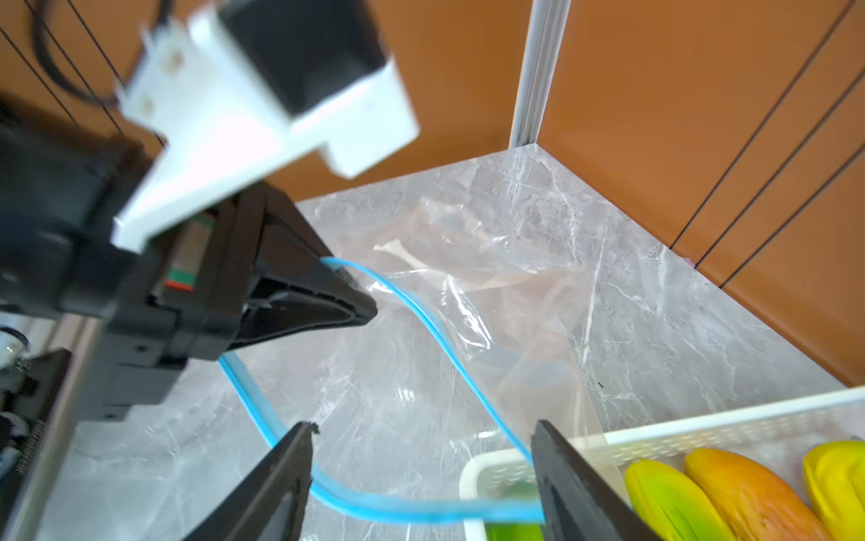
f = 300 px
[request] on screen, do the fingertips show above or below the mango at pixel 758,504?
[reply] above
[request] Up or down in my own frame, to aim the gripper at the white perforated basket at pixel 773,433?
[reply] down
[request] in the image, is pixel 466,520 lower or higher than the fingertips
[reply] lower
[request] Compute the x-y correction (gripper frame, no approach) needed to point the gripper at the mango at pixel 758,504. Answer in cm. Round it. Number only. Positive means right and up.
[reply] 22, -13
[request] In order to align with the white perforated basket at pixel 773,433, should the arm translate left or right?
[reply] right
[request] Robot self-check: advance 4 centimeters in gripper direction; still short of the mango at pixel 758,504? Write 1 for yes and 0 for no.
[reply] 1
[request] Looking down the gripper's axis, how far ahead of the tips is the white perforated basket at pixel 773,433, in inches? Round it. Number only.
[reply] 3
